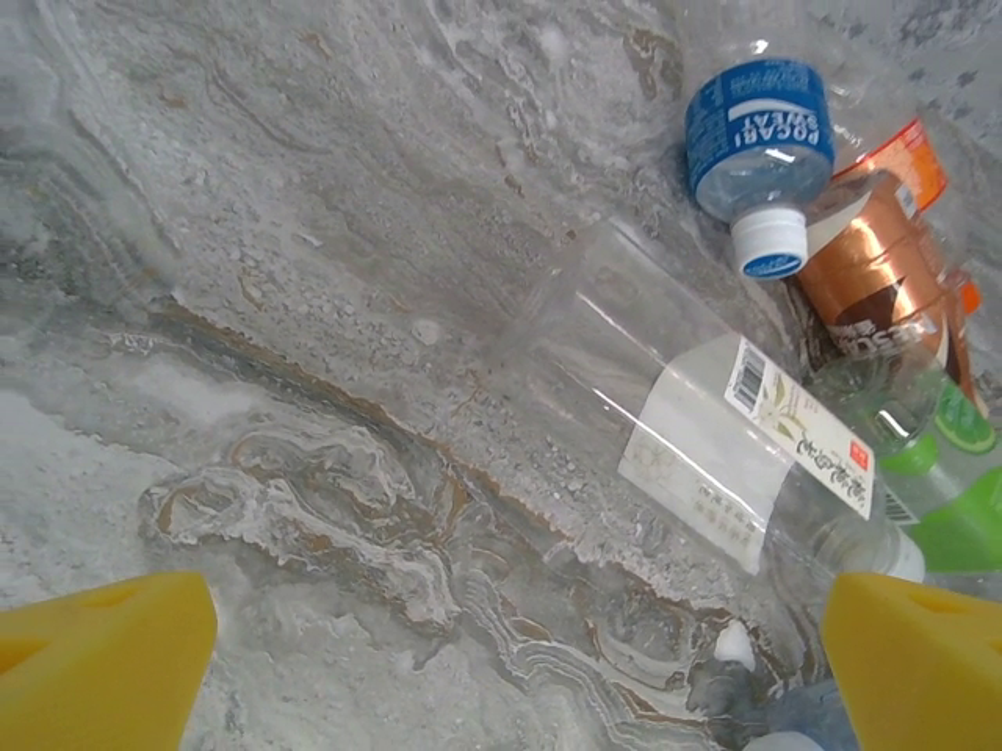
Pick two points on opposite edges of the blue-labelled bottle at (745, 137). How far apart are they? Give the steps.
Real size ≈ 6.2 cm
Endpoints: (686, 142), (831, 132)
Size in pixels = √((831 − 686)² + (142 − 132)²) = 145 px
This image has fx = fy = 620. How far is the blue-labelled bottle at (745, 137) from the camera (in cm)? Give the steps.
Depth = focal length × real size ÷ size in pixels = 620 × 6.2 ÷ 145 = 26.5 cm
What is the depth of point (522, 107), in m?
0.282
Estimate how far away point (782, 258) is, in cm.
26.8
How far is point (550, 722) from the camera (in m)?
0.211
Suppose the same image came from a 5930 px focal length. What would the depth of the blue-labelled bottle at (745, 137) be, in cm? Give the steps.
Depth = focal length × real size ÷ size in pixels = 5930 × 6.2 ÷ 145 = 253.6 cm
